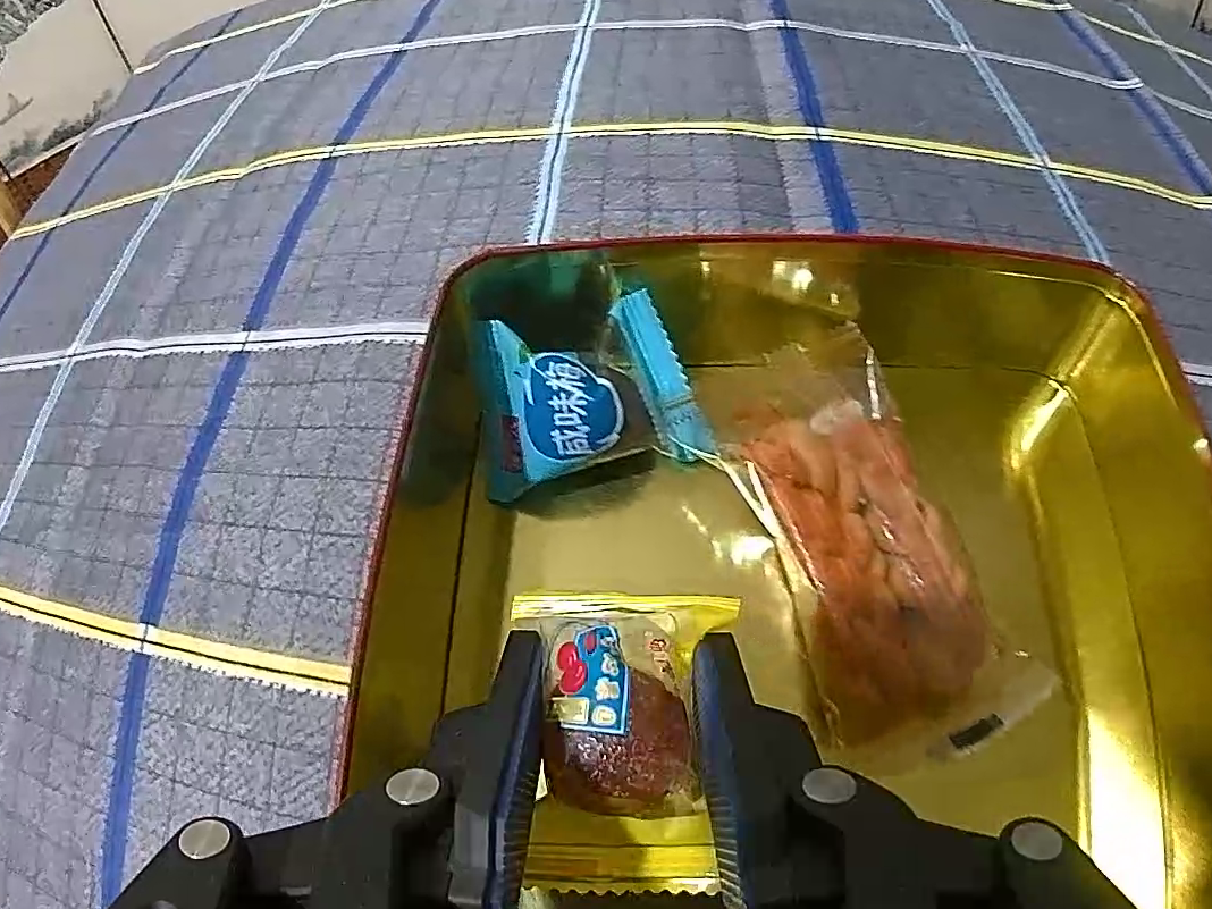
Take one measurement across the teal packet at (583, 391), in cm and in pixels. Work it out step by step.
Real span ≈ 4.9 cm
Edge pixels: (483, 415), (684, 369)
Span in the image = √((684 - 483)² + (415 - 369)²) = 206 px
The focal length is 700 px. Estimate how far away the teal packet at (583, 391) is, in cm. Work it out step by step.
Distance from the camera = focal length · real span / span in the image = 700 · 4.9 / 206 = 16.7 cm
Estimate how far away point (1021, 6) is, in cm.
32.8
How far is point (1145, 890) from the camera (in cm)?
11.1
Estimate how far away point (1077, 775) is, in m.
0.130
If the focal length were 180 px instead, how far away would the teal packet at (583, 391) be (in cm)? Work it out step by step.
Distance from the camera = focal length · real span / span in the image = 180 · 4.9 / 206 = 4.3 cm
